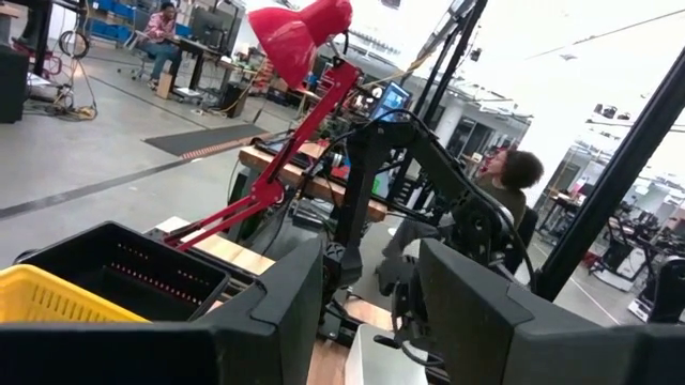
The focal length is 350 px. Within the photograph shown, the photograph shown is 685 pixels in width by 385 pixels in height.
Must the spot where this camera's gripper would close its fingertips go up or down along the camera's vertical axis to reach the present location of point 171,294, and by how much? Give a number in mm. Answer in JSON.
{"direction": "down", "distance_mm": 94}

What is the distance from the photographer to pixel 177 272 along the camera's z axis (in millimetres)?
394

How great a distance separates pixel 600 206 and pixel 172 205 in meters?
2.45

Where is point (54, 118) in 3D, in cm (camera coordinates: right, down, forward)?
(-246.9, -65.7, 291.0)

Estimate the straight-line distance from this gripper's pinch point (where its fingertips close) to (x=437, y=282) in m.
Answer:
0.03

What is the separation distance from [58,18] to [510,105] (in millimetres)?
5106

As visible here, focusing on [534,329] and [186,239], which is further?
[186,239]

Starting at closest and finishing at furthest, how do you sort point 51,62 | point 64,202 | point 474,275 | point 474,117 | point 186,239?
point 474,275
point 186,239
point 64,202
point 51,62
point 474,117

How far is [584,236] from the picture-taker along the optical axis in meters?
0.57

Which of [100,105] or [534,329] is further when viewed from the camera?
[100,105]

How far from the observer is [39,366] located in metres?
0.03

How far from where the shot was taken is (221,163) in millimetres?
3471

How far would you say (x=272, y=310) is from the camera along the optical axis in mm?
62

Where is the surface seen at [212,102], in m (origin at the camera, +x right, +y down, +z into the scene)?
(-1.959, -1.384, 5.118)

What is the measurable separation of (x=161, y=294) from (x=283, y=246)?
193.9 cm

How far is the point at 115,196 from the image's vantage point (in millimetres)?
2235

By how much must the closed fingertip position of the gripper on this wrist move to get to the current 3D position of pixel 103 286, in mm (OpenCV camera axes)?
(-275, 80, 266)

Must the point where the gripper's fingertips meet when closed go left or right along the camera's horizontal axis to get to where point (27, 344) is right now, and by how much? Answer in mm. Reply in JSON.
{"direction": "left", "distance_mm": 41}

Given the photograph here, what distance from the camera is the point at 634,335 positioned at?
0.04 m

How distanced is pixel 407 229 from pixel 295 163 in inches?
46.81

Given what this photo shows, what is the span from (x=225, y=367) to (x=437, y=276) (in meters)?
0.07

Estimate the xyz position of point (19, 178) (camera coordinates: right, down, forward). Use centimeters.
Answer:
(-192.1, -10.3, 202.7)

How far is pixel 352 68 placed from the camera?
51.3cm

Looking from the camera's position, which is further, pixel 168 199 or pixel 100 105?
pixel 100 105

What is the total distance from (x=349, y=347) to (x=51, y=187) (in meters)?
2.27

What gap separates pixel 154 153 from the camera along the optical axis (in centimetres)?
305.5

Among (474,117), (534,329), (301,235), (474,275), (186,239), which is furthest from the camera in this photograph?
(474,117)
